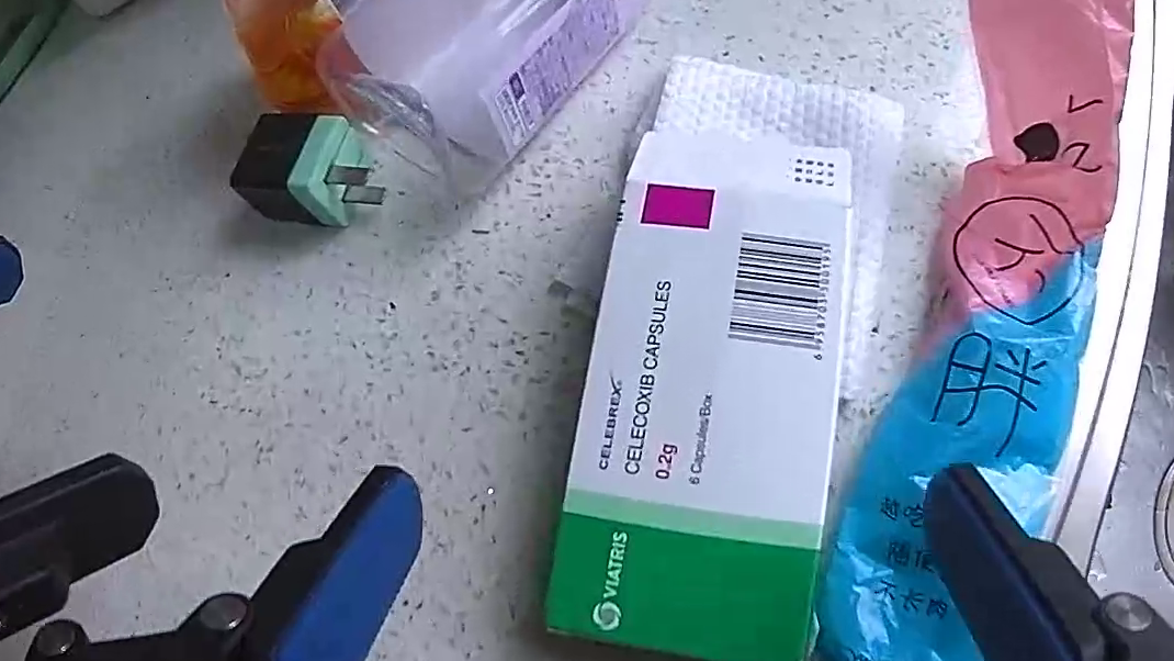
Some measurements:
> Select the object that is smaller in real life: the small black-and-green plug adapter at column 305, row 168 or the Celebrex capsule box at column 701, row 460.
the small black-and-green plug adapter
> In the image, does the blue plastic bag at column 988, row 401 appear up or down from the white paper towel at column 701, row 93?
down
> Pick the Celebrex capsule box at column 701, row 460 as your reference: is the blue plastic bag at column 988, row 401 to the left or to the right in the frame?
right
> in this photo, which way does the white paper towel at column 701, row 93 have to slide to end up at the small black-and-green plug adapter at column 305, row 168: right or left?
left
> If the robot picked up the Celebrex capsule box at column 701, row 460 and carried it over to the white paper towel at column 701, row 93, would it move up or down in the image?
up
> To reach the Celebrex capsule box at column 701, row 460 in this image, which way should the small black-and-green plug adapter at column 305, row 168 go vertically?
down
